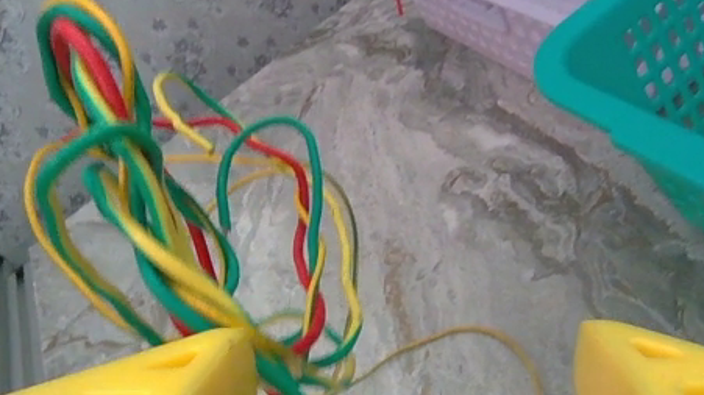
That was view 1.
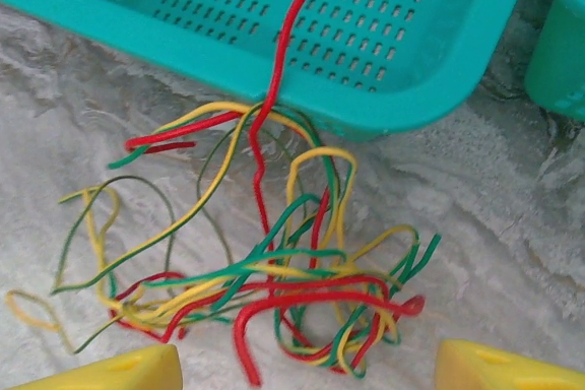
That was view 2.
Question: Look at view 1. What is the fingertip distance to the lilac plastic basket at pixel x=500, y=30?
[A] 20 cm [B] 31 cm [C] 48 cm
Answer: [B]

